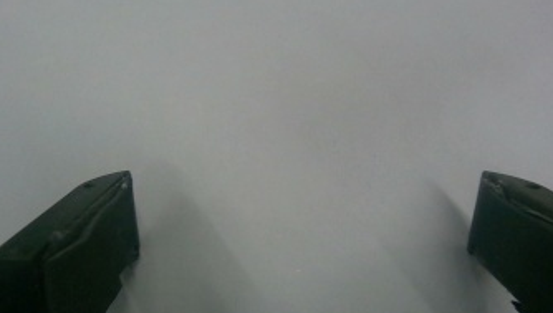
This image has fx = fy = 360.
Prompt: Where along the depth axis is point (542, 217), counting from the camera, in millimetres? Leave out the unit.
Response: 68

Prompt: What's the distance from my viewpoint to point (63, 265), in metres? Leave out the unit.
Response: 0.059

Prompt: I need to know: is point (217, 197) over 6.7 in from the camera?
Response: no

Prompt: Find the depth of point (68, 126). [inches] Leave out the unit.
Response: 4.7

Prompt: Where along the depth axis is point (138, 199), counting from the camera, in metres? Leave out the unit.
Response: 0.109

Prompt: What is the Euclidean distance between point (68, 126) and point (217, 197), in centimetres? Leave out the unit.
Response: 5.7

